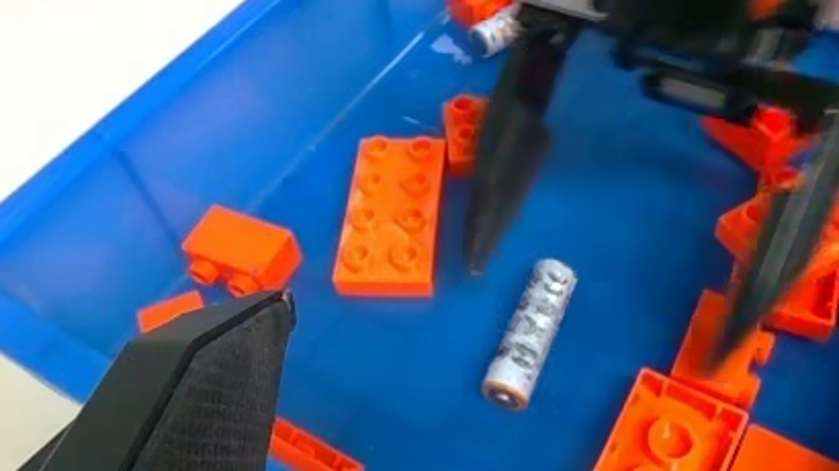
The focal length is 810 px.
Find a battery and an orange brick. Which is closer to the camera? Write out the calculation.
Battery: pixel (528, 336), depth ≈ 22.3 cm
Orange brick: pixel (393, 213), depth ≈ 25.2 cm
Comparison: 22.3 < 25.2
Closer to the camera: battery
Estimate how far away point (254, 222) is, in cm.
24.5
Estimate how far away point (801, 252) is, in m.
0.19
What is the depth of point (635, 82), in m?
0.30
